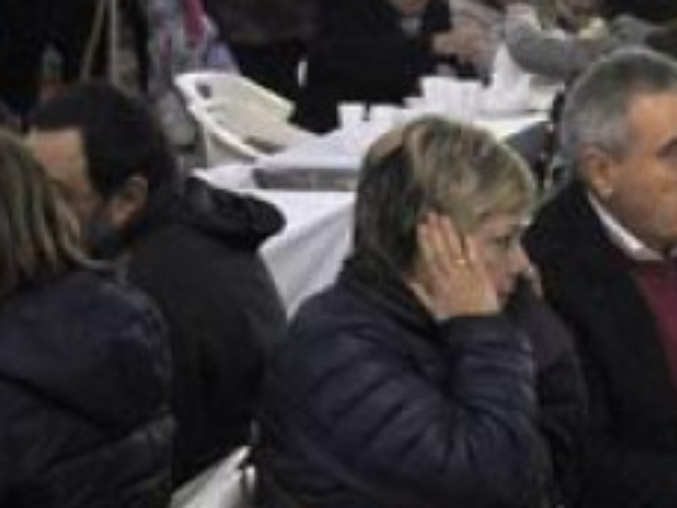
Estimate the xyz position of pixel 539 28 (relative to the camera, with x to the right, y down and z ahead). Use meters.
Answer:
(0.58, -0.66, 9.70)

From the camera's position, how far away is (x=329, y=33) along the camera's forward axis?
31.8ft

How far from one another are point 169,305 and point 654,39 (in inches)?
74.9

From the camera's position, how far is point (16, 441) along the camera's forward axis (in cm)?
435

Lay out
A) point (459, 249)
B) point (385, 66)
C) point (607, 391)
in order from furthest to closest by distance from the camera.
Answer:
point (385, 66) > point (607, 391) > point (459, 249)

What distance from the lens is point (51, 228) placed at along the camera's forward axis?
443cm

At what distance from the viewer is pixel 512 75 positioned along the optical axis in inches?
370

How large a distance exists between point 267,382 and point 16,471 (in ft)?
1.13

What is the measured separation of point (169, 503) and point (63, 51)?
23.0 feet

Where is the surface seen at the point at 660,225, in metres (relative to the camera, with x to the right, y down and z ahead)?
(0.49, -0.04, 5.08)

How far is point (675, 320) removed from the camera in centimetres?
519

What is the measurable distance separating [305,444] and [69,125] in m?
1.06

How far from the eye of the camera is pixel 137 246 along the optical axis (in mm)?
5113

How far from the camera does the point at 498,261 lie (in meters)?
4.33

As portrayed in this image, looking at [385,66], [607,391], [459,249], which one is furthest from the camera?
[385,66]

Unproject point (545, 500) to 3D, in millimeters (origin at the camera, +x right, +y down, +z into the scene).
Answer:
(277, 332, 4483)

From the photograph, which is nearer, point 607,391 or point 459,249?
point 459,249

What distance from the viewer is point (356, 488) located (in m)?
4.21

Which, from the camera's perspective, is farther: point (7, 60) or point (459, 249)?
point (7, 60)

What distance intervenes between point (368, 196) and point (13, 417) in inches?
21.0

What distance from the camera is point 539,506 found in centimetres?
437

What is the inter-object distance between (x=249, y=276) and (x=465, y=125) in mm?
800

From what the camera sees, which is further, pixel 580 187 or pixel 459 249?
pixel 580 187
